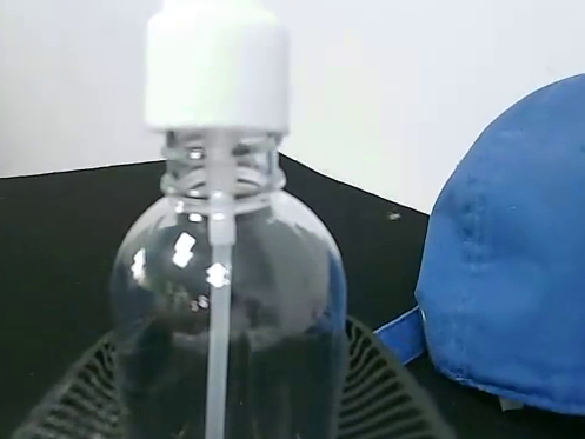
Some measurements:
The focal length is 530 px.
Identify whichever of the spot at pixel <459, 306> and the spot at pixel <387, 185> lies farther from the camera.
spot at pixel <387, 185>
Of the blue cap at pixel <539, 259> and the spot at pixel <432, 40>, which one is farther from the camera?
spot at pixel <432, 40>
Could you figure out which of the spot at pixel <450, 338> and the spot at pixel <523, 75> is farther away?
spot at pixel <523, 75>
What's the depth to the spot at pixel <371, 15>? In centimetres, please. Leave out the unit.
46.8
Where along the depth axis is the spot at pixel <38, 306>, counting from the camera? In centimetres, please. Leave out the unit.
25.0
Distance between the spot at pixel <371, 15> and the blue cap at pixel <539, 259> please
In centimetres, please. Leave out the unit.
33.4
